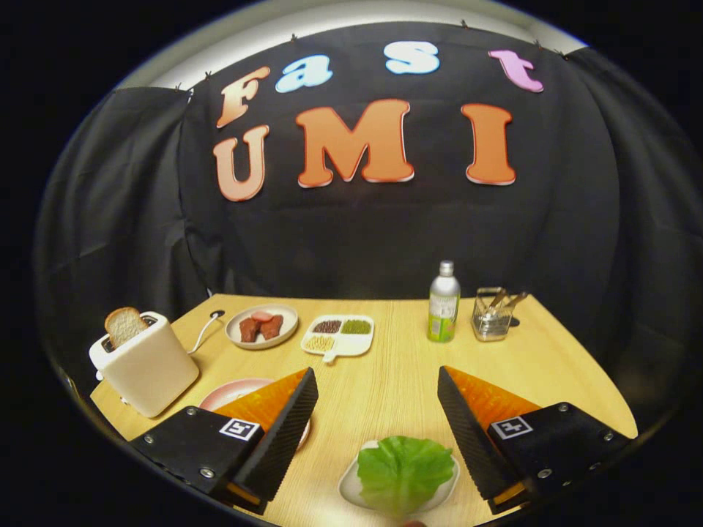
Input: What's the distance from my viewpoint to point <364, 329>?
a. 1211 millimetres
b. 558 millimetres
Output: b. 558 millimetres
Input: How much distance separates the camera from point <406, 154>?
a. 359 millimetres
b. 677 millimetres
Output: b. 677 millimetres
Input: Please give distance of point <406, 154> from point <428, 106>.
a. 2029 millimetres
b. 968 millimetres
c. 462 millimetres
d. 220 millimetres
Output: d. 220 millimetres
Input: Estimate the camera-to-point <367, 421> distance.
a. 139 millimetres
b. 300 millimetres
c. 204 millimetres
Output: b. 300 millimetres
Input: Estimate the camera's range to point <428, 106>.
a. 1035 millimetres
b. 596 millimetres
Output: b. 596 millimetres
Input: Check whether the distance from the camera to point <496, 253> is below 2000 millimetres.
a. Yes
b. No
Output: a. Yes
